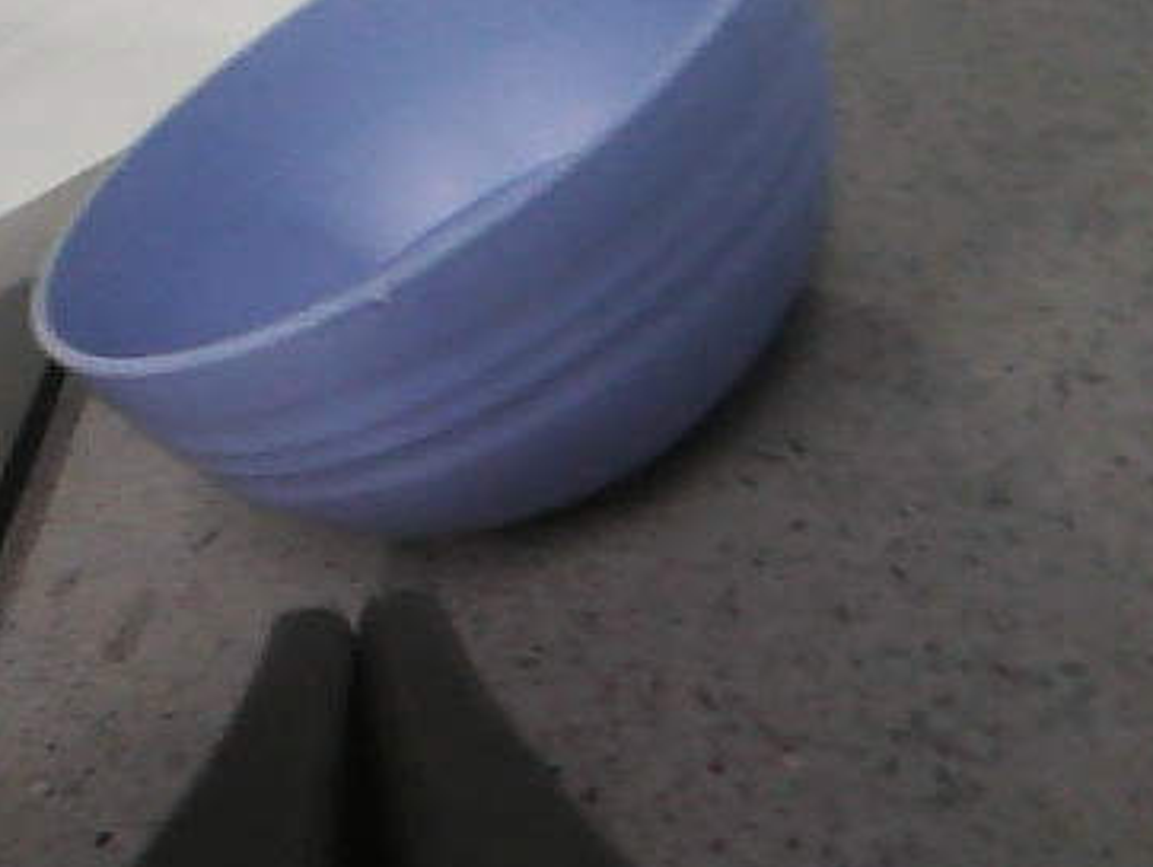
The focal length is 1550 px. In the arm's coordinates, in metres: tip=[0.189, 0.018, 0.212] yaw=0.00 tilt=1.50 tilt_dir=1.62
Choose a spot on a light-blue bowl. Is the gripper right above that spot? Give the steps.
Light-blue bowl: at (463, 247)
Going straight down, the gripper lands: below the image
Gap right in the image ≈ 0.010 m
Gap up in the image ≈ 0.095 m
Image right, in the arm's axes = (cos(yaw), sin(yaw)) = (cos(0.00), sin(0.00)) = (1.000, 0.000)
Image up, in the arm's axes = (-sin(yaw), cos(yaw)) = (0.000, 1.000)
Move = gap right * image right + gap up * image up = 0.010 * (1.000, 0.000) + 0.095 * (0.000, 1.000) = (0.010, 0.095) m
New position = tip + move = (0.189, 0.018) + (0.010, 0.095) = (0.199, 0.113) m
Length of the move = sqrt(0.010^2 + 0.095^2) = 0.096 m
Lined up (within 0.02 m)? 0.096 >= 0.02, so no
